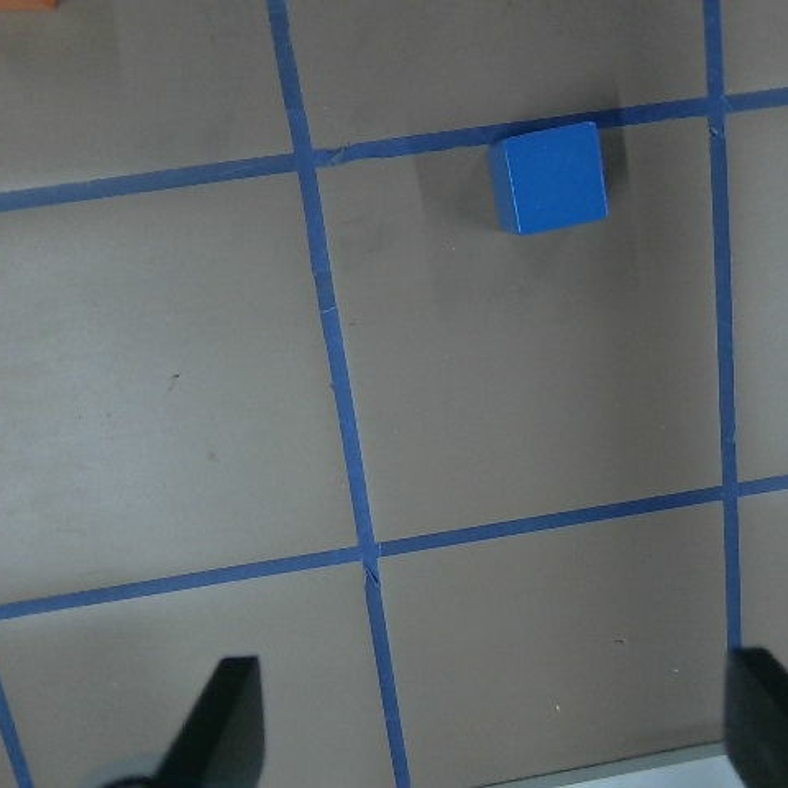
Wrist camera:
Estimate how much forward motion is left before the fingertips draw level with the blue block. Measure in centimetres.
Moving straight along its axis, the tool tip reaches the level of the blue block after 25.2 cm.
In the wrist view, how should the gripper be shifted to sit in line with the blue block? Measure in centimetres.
In its own frame, the gripper should go toward the blue block by 4.6 cm right and 14.8 cm up.
